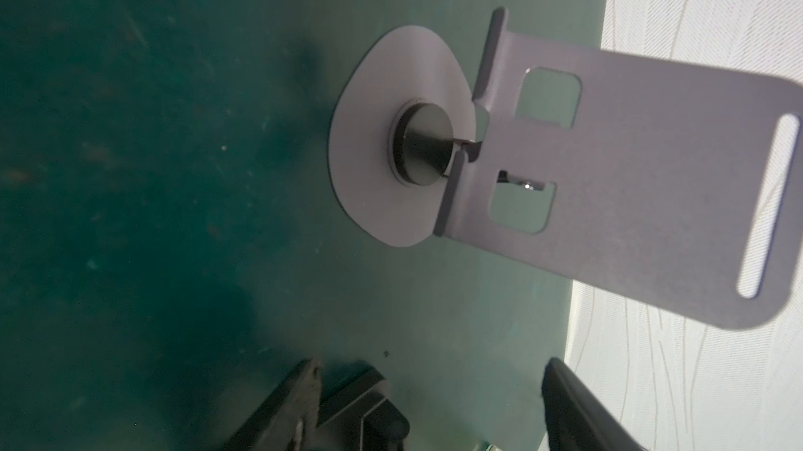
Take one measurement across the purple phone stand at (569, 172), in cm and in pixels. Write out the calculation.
Actual span ≈ 5.7 cm
Edges: (545, 270), (600, 50)
Span in pixels = √((600 − 545)² + (270 − 50)²) = 227 px
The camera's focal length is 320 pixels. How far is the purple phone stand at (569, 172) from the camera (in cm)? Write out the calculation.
Depth = focal length × actual span / span in pixels = 320 × 5.7 / 227 = 8.0 cm
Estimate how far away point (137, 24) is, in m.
0.07
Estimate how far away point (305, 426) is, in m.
0.09
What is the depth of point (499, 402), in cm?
29.8
